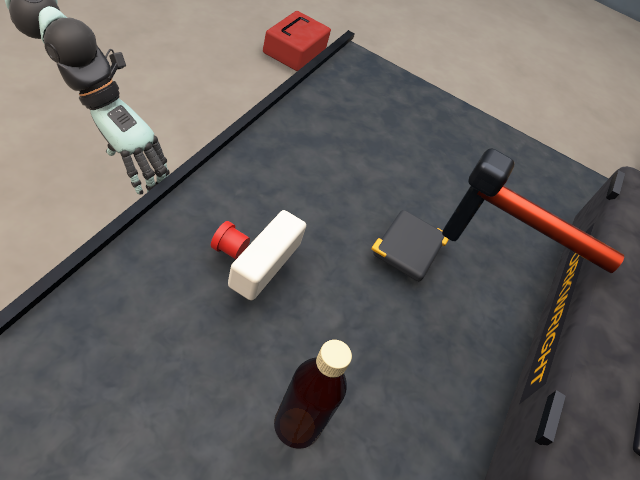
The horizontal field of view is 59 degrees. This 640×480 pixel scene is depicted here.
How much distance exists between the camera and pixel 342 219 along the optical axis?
106.0cm

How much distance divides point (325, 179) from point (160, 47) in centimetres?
189.7

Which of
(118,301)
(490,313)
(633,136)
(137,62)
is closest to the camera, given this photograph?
(118,301)

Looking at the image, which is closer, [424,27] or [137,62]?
[137,62]

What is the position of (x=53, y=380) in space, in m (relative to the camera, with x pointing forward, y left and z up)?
(0.755, 0.358, -0.189)

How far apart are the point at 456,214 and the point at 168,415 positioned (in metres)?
0.54

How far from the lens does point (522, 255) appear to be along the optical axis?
1113 mm

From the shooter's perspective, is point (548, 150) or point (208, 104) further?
point (208, 104)

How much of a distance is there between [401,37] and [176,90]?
142.4cm

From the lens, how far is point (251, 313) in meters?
0.89

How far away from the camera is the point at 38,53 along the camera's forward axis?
7.996ft

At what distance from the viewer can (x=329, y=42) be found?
3.03 m

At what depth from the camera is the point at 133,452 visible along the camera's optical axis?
0.72 m

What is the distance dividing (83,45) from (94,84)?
0.06 m

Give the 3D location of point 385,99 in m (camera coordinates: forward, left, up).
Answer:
(1.333, -0.155, 0.333)

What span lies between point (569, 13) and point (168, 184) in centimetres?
392.1

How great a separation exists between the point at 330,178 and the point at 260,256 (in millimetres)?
334

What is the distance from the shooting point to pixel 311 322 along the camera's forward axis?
2.969 ft

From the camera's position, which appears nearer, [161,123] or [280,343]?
[280,343]

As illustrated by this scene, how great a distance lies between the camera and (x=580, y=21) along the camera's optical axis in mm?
3945

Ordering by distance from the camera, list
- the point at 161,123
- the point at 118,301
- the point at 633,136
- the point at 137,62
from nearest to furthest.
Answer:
1. the point at 118,301
2. the point at 161,123
3. the point at 137,62
4. the point at 633,136

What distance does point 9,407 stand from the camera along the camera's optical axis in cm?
72.2

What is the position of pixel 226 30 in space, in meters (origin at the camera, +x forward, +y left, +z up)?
(2.874, 0.478, 1.072)
